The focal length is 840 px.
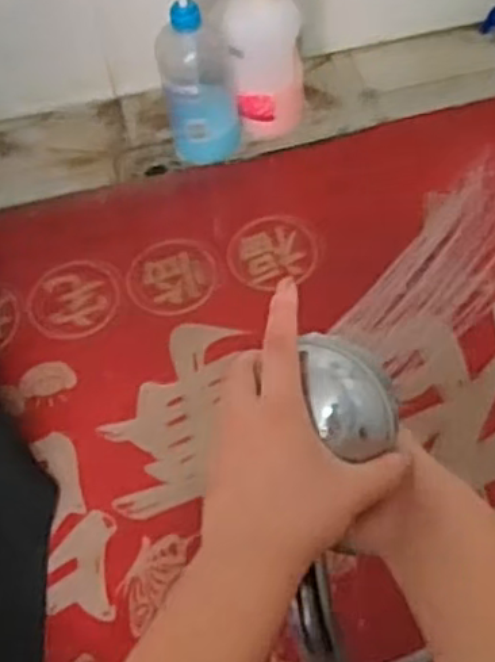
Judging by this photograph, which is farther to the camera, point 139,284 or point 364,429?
point 139,284

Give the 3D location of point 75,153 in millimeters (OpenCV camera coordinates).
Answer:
(-229, -237, 1110)

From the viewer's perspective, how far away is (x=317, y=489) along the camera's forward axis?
396mm

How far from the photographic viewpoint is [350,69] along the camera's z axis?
3.877 feet

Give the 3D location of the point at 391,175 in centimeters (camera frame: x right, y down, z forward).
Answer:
(19.1, -20.7, 110.2)

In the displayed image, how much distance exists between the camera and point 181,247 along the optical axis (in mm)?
1030

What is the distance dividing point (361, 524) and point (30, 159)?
2.637 feet

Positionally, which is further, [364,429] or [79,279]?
[79,279]

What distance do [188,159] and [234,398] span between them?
28.36 inches

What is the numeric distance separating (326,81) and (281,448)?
0.877 m

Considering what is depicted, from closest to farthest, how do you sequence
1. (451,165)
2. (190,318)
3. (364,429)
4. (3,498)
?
(364,429), (3,498), (190,318), (451,165)

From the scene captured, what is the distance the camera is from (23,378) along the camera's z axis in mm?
927

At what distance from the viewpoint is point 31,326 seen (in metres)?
0.970

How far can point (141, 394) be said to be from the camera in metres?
0.922

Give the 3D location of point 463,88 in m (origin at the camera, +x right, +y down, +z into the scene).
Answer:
(0.302, -0.339, 1.151)

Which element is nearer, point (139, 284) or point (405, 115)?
point (139, 284)

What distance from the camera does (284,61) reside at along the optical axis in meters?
1.047

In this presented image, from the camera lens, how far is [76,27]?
1.094m

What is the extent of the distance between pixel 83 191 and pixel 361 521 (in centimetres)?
71.0

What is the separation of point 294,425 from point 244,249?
623 millimetres

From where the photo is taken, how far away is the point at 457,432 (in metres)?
0.876

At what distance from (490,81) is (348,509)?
0.908 m

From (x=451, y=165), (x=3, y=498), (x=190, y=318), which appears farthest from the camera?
(x=451, y=165)
